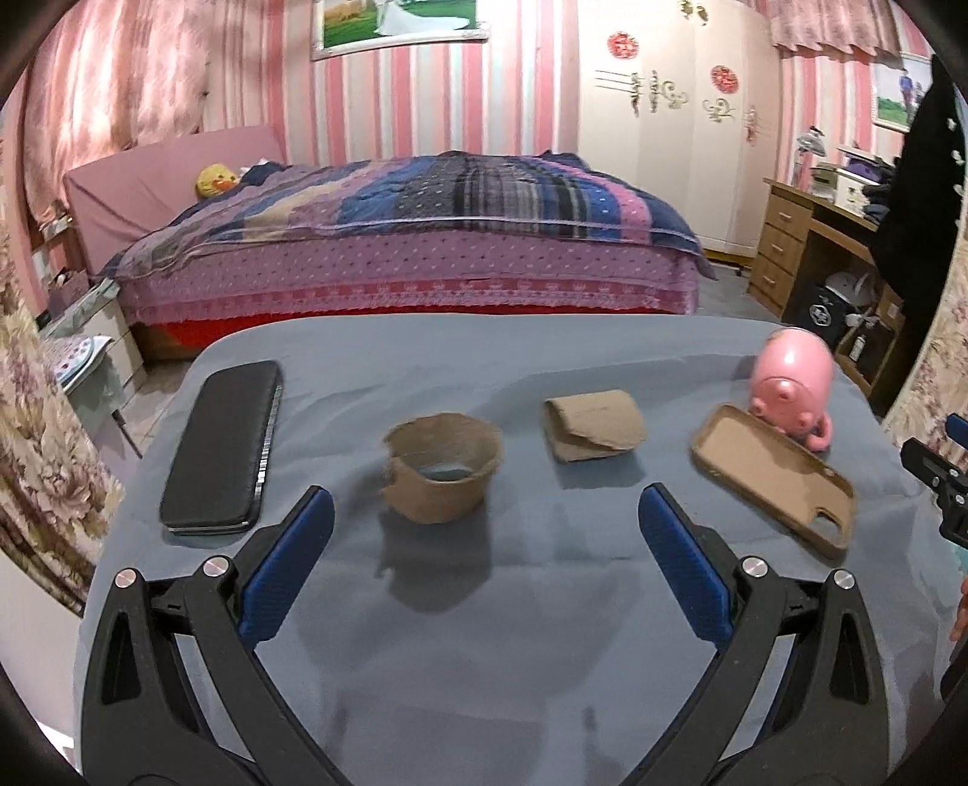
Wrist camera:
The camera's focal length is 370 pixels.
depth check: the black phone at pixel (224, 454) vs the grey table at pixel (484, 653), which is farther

The black phone is the farther one.

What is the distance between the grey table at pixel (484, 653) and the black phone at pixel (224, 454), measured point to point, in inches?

That's roughly 7.9 in.

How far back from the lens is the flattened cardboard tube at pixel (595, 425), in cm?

About 21.5 cm from the camera.

